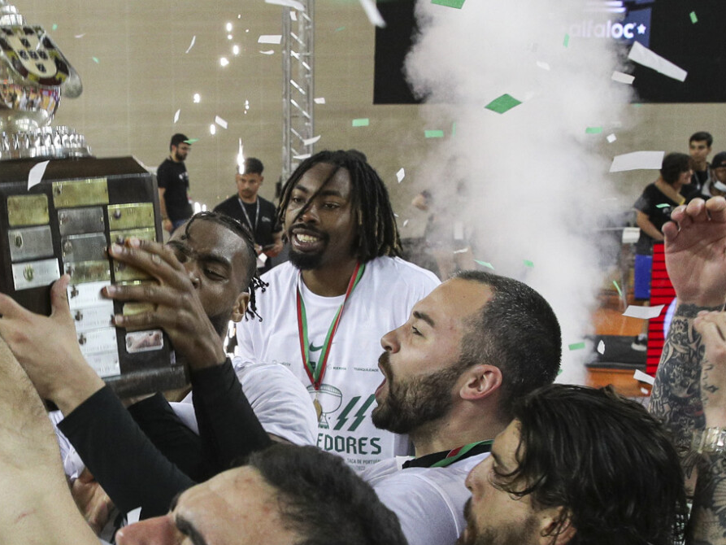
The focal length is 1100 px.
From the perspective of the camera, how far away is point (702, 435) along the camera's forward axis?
2.00 meters

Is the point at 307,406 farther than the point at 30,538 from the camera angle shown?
Yes

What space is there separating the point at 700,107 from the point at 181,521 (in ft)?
44.7

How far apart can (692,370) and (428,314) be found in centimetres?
64

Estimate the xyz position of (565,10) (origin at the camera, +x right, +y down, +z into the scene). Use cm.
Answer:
(187, -253, 1172)

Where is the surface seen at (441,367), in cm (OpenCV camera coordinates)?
(14, 18, 215)

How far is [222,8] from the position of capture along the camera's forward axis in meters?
12.2

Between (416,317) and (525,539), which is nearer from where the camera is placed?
(525,539)

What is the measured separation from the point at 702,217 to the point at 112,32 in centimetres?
1029

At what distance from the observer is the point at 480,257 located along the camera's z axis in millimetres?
10560

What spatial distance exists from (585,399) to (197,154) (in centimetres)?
1075

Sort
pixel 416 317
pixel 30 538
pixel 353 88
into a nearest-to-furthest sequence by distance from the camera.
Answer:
pixel 30 538 → pixel 416 317 → pixel 353 88

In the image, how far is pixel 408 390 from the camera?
216 centimetres

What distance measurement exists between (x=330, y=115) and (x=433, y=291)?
10856mm

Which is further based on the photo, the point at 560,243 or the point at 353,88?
the point at 353,88

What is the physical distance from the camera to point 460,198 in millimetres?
12335

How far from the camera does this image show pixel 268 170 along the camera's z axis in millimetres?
12694

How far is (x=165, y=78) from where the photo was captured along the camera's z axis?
12098mm

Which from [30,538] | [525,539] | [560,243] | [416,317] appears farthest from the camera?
[560,243]

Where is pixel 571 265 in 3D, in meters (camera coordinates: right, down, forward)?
(1.86, -0.03, 10.95)

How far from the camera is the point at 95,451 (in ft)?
4.95

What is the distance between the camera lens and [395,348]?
7.25 ft

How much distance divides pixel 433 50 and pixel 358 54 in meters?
1.72
